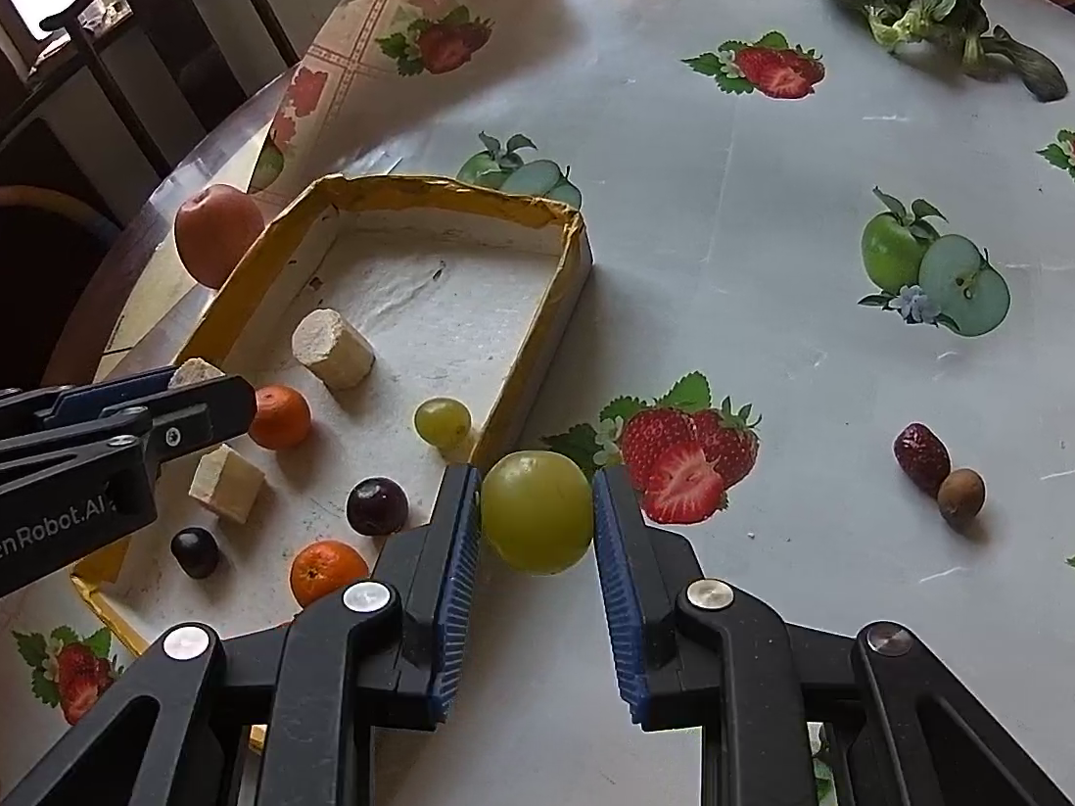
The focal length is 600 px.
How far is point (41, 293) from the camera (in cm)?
103.8
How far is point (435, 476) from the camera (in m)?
0.272
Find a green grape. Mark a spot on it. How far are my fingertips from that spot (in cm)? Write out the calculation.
Where the fingertips would meet: pixel (536, 492), depth ≈ 12.9 cm
Green grape: pixel (535, 502), depth ≈ 11.5 cm
Ahead = object depth − fingertip depth = 11.5 − 12.9 = -1.4 cm
Right of the fingertips ≈ 0.0 cm
Down from the fingertips ≈ -0.2 cm
Total distance = √(ahead² + right² + down²) = √((-1.4)² + 0.0² + (-0.2)²) = 1.4 cm
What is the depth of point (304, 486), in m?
0.286
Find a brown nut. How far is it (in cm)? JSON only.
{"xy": [958, 498], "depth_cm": 19.0}
